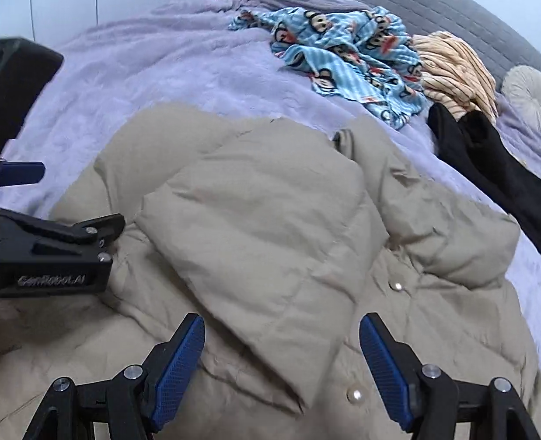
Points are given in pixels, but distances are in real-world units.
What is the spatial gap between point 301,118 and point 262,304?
0.296 m

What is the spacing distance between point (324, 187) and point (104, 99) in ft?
1.202

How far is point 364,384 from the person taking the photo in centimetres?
17.1

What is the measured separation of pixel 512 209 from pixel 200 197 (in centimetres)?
59.0

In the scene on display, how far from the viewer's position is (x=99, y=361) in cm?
13.3

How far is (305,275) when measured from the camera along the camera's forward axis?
17.5 centimetres

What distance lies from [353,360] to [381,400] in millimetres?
42

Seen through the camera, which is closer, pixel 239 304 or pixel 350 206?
pixel 239 304

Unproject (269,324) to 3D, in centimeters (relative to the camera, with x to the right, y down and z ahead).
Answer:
(-0.1, 6.2, 15.5)

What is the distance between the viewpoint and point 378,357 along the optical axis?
89 mm

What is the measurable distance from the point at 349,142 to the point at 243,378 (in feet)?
0.820

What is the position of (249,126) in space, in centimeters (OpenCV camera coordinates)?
(-2.3, -9.9, 27.7)

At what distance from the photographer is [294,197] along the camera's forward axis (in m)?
0.195

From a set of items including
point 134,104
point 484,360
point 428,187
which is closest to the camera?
point 484,360

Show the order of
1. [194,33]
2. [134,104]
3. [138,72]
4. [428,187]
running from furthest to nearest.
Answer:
[194,33] > [138,72] > [134,104] > [428,187]

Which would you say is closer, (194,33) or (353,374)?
(353,374)

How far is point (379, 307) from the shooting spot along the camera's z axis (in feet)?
0.674

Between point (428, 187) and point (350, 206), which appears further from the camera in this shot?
point (428, 187)

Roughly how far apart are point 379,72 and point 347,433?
0.620 meters

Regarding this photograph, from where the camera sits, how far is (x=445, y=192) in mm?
271

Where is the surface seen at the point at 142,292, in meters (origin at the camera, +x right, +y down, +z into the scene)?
(-0.091, 0.049, 0.174)

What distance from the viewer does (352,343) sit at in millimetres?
189

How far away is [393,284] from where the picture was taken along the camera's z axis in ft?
0.716
